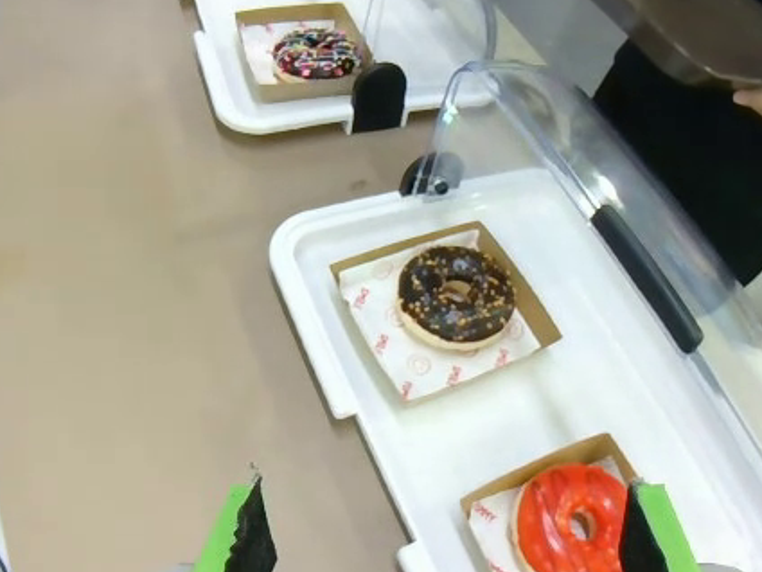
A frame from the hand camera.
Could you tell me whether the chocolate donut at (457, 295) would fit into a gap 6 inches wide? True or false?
true
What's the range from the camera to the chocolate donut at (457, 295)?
about 19.9 inches
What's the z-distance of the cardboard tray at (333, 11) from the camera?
about 27.1 inches
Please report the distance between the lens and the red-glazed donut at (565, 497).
about 16.7 inches
